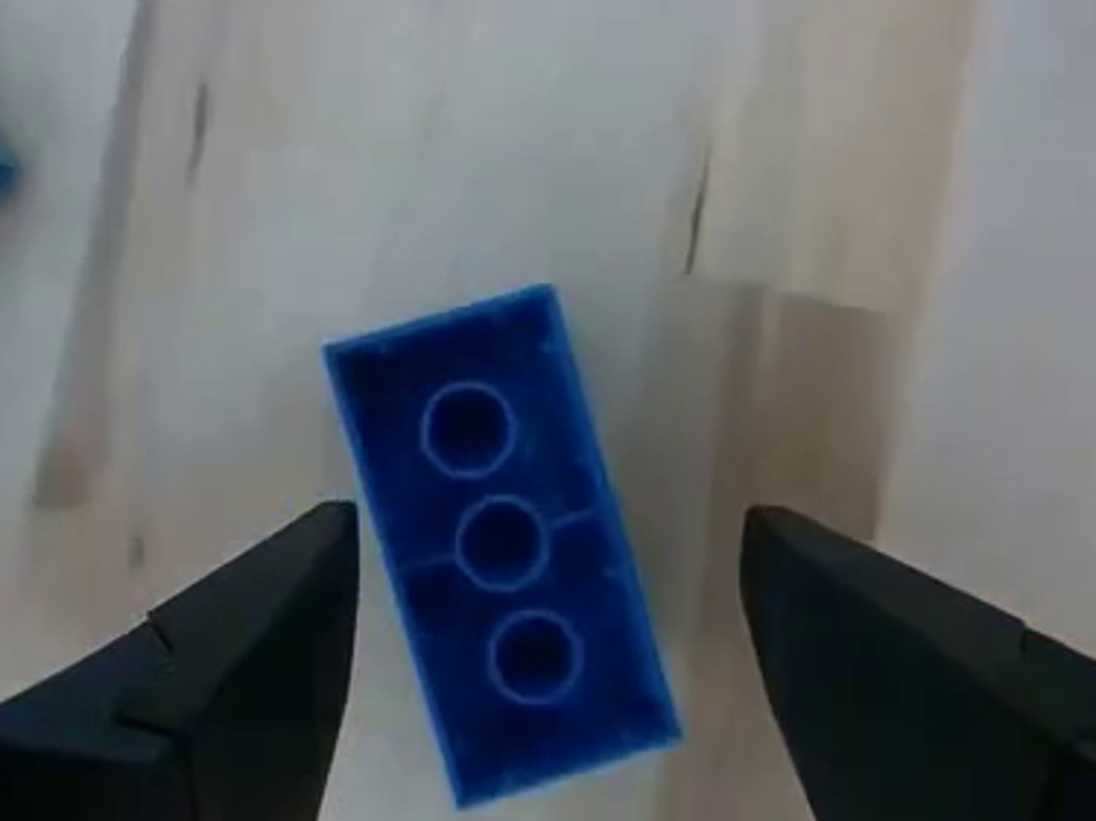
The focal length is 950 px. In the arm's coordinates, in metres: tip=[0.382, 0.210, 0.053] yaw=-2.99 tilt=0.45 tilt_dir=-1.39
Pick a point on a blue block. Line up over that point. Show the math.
Blue block: pixel (460, 395)
Where the gripper would land: (542, 528)
Gap right in the image ≈ -0.011 m
Gap up in the image ≈ 0.018 m
Image right, in the arm's axes = (cos(yaw), sin(yaw)) = (cos(-2.99), sin(-2.99)) = (-0.989, -0.151)
Image up, in the arm's axes = (-sin(yaw), cos(yaw)) = (0.151, -0.989)
Move = gap right × image right + gap up × image up = -0.011 × (-0.989, -0.151) + 0.018 × (0.151, -0.989) = (0.014, -0.016) m
Target = tip + move = (0.382, 0.210) + (0.014, -0.016) = (0.396, 0.194) m
Distance to move = √(0.014² + (-0.016)²) = 0.021 m
Lined up to begin with (within 0.02 m)? 0.021 ≥ 0.02, so no
